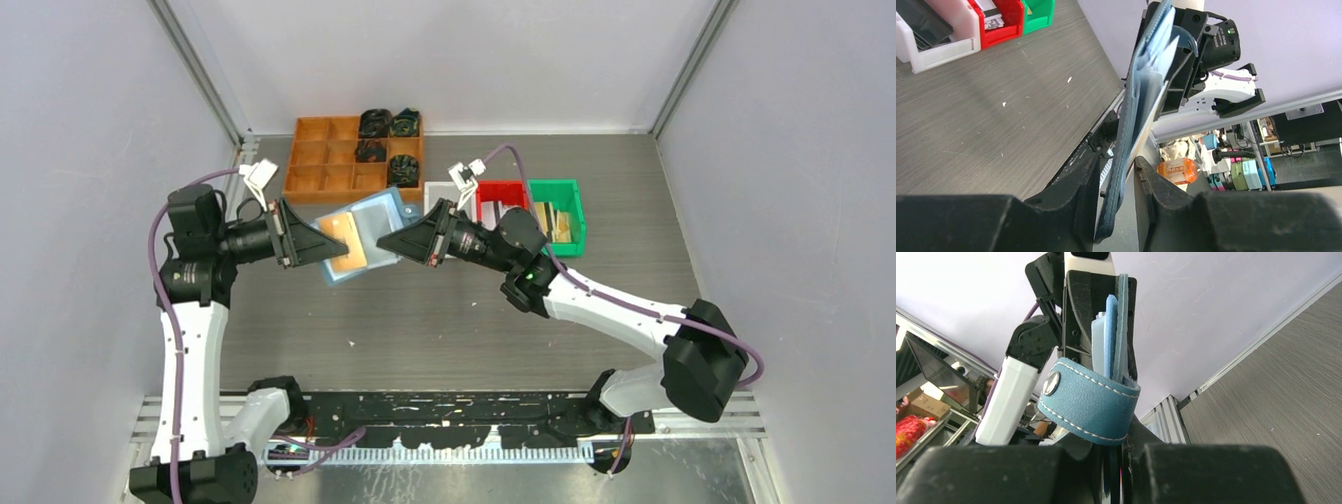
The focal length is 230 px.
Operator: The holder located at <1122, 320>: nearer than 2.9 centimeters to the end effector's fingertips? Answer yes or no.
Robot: no
